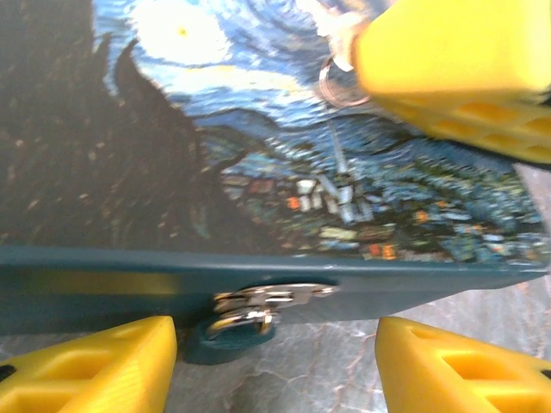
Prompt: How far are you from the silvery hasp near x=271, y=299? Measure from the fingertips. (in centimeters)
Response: 2.4 centimeters

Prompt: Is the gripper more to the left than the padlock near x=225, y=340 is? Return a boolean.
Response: false

